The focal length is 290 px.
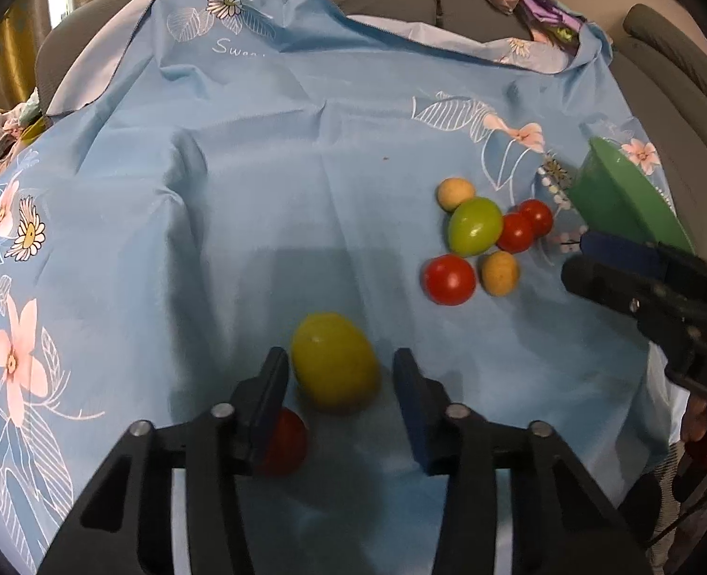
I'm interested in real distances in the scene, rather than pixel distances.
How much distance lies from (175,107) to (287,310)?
0.822 ft

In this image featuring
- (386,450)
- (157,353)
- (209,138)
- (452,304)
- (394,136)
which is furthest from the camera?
(394,136)

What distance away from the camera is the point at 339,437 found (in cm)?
11.8

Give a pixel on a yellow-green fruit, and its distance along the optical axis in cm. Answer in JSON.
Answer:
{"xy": [336, 366], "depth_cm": 10.1}

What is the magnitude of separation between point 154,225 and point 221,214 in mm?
49

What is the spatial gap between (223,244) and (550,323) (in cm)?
21.3

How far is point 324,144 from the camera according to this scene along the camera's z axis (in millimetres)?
205

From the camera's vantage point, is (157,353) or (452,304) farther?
(452,304)

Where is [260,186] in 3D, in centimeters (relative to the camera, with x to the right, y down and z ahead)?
(-6.3, -6.8, 18.0)

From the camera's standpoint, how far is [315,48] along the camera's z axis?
34.4cm

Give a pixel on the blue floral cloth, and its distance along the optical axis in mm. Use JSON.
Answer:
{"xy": [250, 186], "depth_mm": 178}

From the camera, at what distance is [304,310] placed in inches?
5.72

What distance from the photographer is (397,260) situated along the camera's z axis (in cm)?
16.8

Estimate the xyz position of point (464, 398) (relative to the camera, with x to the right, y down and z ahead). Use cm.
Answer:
(5.7, 5.7, 13.3)

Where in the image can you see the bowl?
(619, 200)

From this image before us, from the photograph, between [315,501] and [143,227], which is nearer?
[315,501]

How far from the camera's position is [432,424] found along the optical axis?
74 mm

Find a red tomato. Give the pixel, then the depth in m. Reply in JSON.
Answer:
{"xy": [288, 442], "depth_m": 0.098}

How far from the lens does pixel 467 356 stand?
145 millimetres

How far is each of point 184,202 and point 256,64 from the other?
0.681 feet

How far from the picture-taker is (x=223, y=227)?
0.16 m
